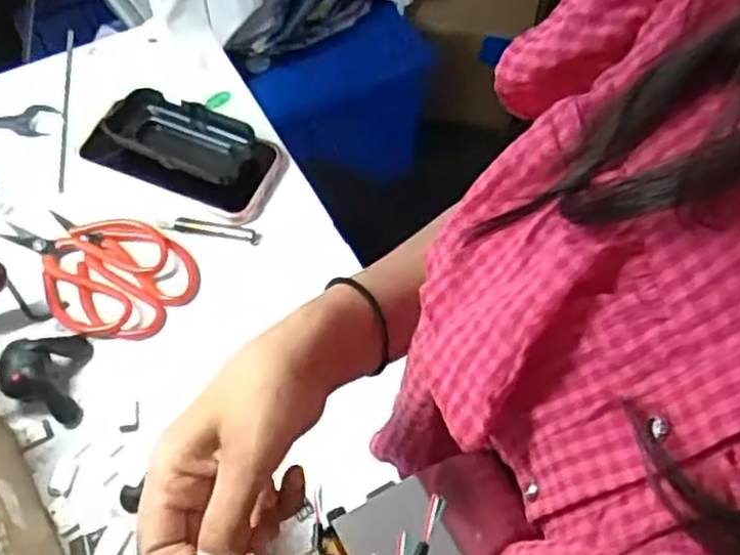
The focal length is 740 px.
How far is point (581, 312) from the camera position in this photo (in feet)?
0.894

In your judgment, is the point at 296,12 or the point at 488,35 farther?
the point at 488,35

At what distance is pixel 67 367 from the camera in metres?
0.486

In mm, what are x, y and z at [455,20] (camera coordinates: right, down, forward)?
(139, -415, 1197)

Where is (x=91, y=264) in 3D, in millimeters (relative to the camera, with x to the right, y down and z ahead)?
(-198, -9, 519)

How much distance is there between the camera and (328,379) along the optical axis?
35.7 centimetres

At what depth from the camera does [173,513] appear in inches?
12.20

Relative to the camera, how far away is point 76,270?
1.703 ft

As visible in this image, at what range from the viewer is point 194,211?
53.7 centimetres

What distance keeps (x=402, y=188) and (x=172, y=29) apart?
0.732m

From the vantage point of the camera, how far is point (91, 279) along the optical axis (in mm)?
514

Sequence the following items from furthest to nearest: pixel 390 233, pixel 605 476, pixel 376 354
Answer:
pixel 390 233
pixel 376 354
pixel 605 476

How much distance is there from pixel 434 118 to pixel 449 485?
1000 millimetres

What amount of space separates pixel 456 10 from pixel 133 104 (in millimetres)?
760

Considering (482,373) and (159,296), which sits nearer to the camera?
(482,373)

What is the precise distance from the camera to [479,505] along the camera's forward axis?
0.339m

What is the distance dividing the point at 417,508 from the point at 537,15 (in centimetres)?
108.6

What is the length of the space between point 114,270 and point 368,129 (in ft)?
2.419

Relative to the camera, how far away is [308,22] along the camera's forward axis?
105.0 cm

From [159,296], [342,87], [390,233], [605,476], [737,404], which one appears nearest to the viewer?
[737,404]

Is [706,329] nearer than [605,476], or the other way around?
[706,329]

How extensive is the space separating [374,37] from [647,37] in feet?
3.015

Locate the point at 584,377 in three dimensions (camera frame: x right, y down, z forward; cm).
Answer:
(8.1, 3.7, 27.9)
